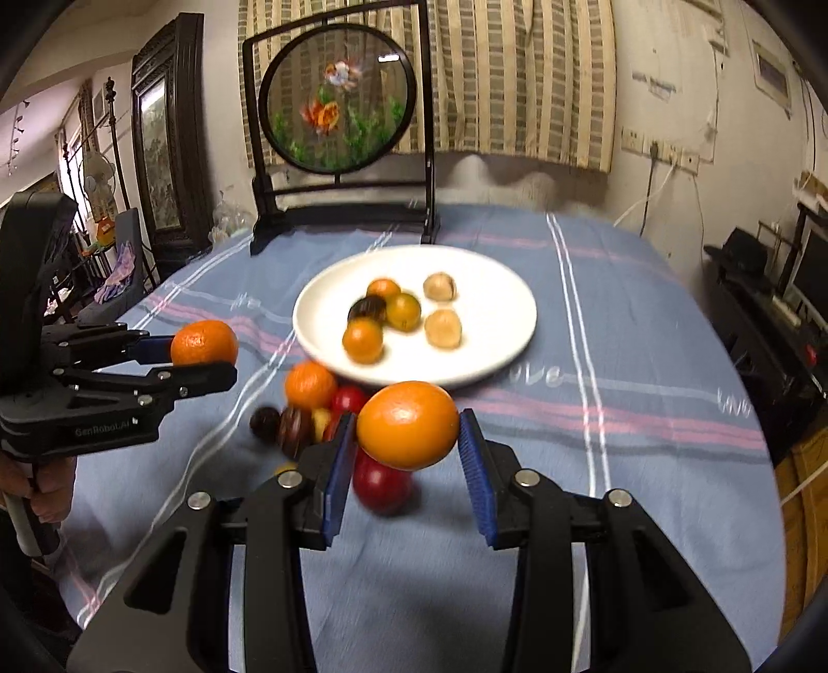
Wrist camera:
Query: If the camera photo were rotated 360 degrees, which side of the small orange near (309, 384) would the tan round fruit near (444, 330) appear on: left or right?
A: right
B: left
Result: A
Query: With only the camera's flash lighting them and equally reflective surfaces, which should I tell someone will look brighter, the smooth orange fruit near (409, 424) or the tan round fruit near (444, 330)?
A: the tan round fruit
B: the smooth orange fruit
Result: B
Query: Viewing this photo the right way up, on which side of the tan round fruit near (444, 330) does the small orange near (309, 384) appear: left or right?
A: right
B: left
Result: B
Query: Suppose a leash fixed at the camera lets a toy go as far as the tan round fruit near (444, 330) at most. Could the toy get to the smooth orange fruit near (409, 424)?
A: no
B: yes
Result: B
